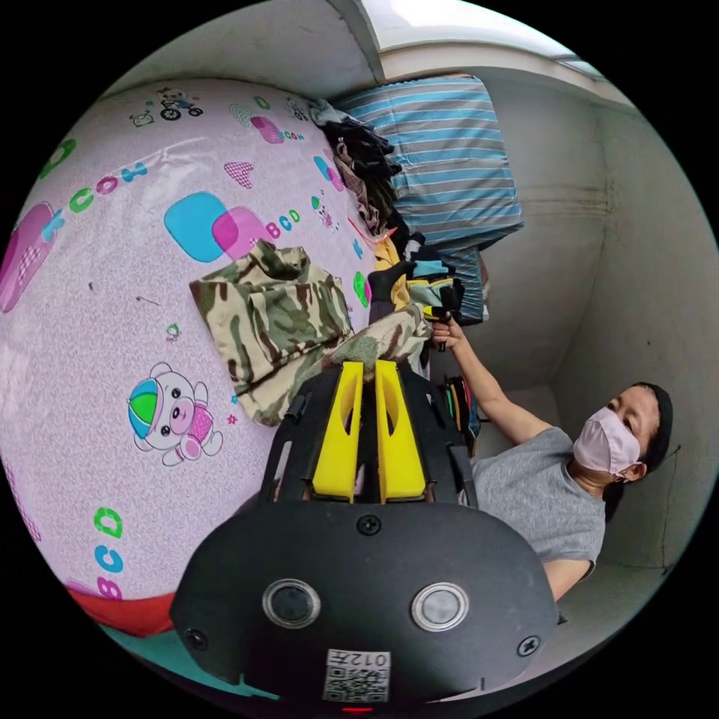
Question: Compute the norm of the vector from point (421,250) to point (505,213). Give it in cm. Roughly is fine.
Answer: Best guess: 77 cm.

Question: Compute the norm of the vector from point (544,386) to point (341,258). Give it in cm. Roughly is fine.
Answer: Best guess: 531 cm.

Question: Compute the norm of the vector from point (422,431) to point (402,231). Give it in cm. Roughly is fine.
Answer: Best guess: 160 cm.

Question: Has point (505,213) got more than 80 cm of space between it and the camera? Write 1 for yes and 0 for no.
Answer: 1

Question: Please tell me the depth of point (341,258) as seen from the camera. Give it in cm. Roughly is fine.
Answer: 72 cm from the camera.

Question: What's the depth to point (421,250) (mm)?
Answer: Somewhere near 1349 mm.

